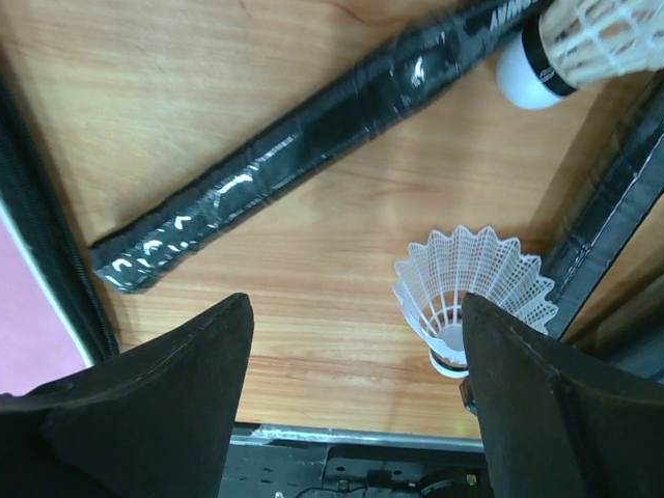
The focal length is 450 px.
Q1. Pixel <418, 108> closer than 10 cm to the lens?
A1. no

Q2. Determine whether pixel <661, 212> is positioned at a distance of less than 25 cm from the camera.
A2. yes

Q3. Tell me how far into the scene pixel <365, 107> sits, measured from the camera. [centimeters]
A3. 14.5

